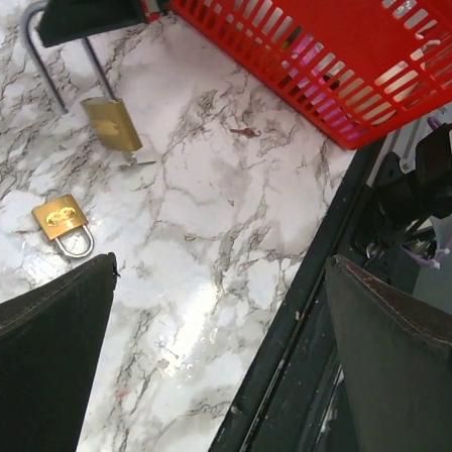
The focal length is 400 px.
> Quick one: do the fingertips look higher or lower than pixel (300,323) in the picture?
Higher.
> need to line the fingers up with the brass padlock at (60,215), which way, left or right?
Left.
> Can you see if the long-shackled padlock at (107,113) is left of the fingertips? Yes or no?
yes
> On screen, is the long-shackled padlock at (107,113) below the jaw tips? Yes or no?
No.
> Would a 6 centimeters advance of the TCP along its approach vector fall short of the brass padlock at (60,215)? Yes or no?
yes
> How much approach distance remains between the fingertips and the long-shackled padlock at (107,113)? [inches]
Approximately 7.8 inches.
